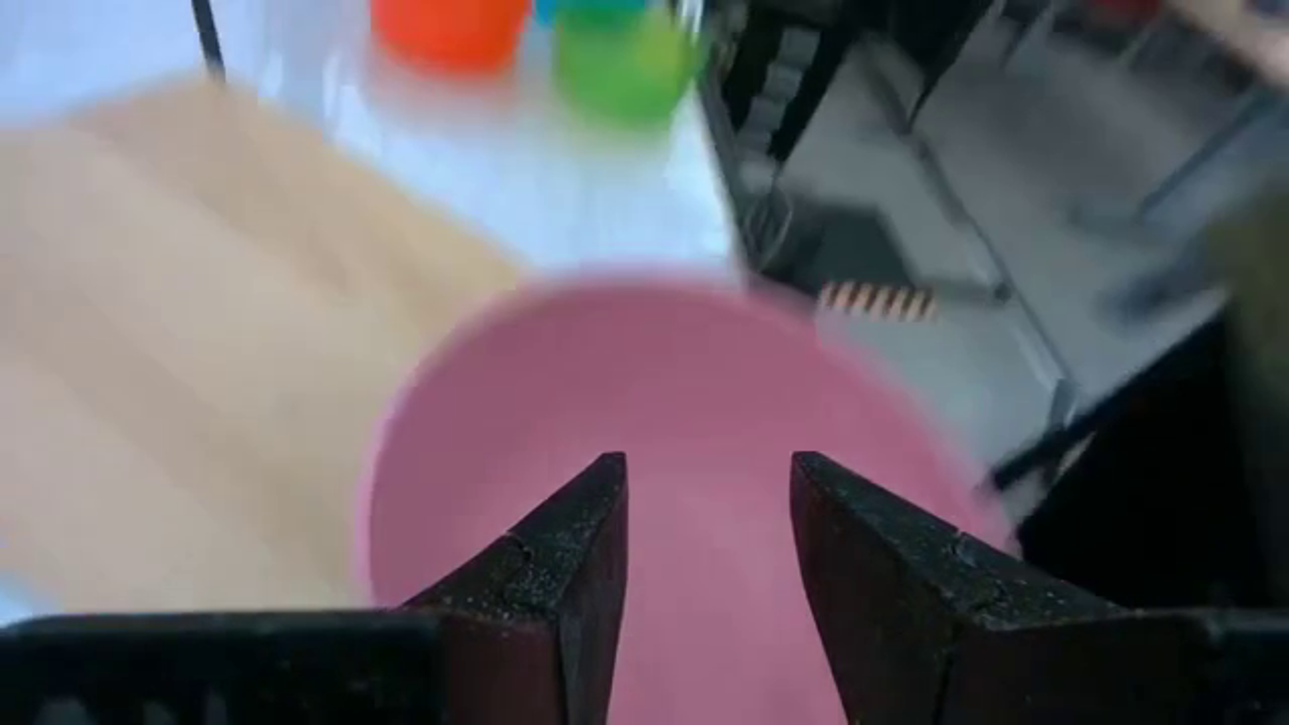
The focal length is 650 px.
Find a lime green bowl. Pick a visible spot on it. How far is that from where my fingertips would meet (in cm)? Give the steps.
Where the fingertips would meet: pixel (711, 484), depth ≈ 11.0 cm
Lime green bowl: pixel (619, 69), depth ≈ 47.6 cm
Forward = object depth - fingertip depth = 47.6 - 11.0 = 36.6 cm
Right of the fingertips ≈ -3.3 cm
Down from the fingertips ≈ -24.0 cm
Distance = √(forward² + right² + down²) = √(36.6² + (-3.3)² + (-24.0)²) = 43.9 cm
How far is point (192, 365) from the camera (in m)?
0.220
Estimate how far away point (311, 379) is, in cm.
23.1
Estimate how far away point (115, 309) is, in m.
0.224
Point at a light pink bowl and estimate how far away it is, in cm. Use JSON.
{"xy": [677, 373], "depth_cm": 20.2}
